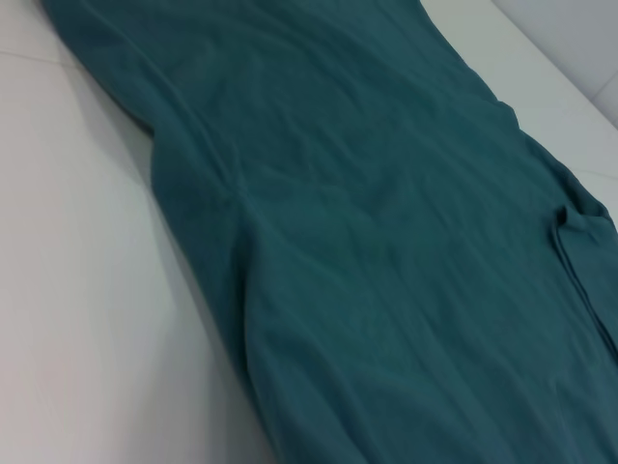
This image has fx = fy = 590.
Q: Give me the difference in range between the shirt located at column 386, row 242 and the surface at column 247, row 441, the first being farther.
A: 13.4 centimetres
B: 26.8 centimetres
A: A
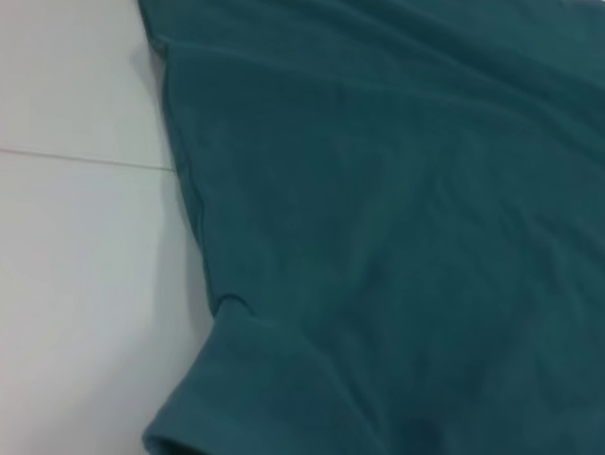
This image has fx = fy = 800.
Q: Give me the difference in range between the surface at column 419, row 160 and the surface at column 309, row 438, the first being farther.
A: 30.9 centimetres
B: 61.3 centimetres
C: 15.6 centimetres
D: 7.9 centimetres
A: C
